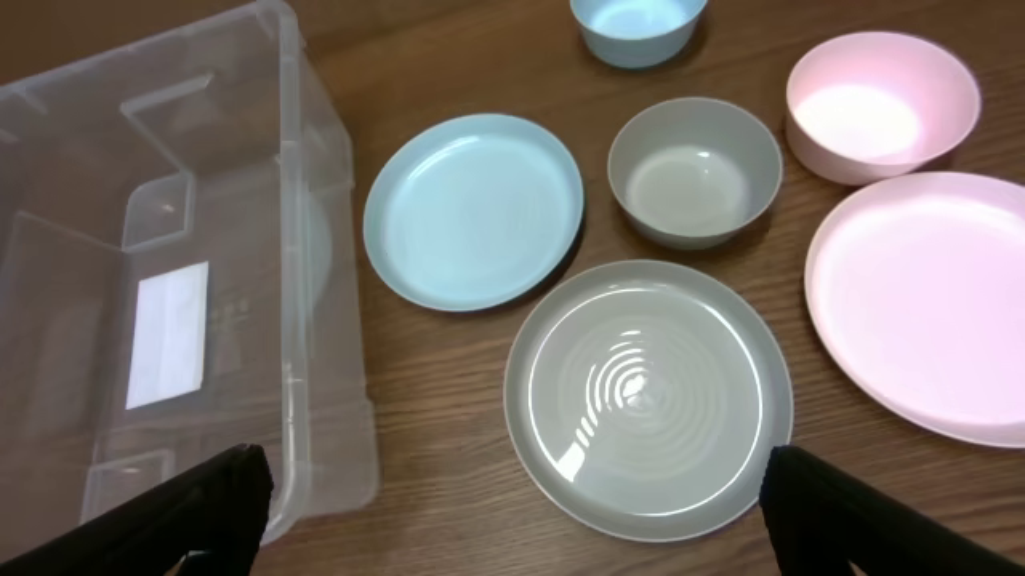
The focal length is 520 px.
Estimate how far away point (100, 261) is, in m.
0.477
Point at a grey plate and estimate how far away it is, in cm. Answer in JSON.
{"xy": [647, 400], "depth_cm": 35.7}
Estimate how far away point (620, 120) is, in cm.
45.6
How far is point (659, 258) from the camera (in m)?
0.399
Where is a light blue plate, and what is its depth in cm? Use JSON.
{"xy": [473, 208], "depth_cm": 44.9}
